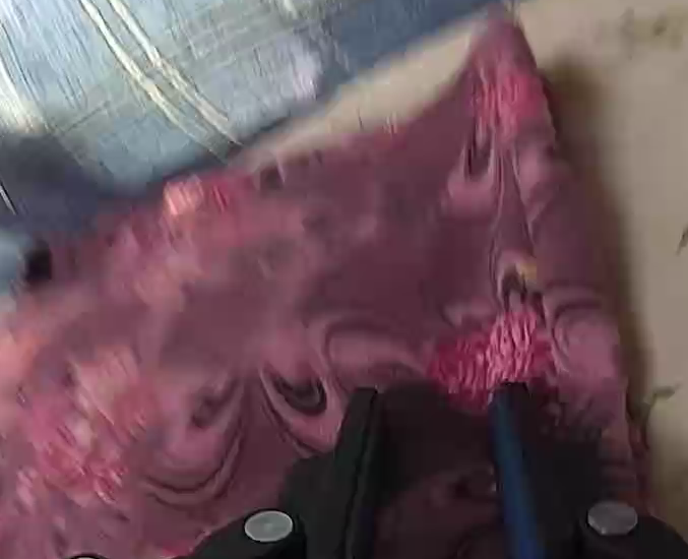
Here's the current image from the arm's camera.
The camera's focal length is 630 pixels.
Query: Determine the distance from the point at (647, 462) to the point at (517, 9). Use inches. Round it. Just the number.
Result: 6
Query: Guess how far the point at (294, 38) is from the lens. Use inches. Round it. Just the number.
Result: 9
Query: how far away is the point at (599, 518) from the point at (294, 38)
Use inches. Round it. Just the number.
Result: 8
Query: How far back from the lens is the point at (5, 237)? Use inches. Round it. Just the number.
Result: 14
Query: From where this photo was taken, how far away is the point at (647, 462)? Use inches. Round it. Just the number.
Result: 4
